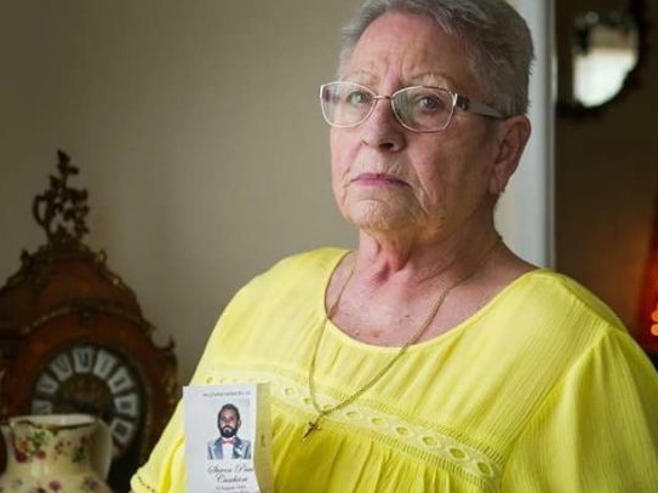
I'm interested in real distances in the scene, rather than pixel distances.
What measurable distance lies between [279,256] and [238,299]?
100 cm

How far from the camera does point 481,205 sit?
1.46m

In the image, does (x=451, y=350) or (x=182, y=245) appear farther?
(x=182, y=245)

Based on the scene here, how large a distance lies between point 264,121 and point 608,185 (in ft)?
11.4

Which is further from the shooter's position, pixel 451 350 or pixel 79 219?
pixel 79 219

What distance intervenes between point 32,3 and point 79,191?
0.52 metres

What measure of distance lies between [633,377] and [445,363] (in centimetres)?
20

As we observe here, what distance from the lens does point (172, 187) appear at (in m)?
2.63

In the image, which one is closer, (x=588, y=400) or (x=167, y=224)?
(x=588, y=400)

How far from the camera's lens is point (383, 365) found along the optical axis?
1398mm

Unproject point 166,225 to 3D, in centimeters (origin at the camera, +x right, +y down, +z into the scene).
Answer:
(-35, -4, 263)

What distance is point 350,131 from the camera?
1440 mm

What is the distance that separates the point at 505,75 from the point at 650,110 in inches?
180

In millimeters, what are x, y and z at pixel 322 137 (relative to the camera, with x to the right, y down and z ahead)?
(-13, -232, 2635)

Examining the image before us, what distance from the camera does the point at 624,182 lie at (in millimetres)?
5788

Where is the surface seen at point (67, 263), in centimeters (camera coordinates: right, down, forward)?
(-49, 3, 230)

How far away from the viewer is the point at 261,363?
4.99 ft

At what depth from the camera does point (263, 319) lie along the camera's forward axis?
158cm

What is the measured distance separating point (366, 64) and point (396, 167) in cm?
13

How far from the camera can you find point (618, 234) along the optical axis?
19.0 ft

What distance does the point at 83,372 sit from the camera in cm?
228

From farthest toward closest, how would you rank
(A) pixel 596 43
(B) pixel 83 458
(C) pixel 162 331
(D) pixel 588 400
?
(A) pixel 596 43 → (C) pixel 162 331 → (B) pixel 83 458 → (D) pixel 588 400

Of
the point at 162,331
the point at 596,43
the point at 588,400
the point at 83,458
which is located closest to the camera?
the point at 588,400
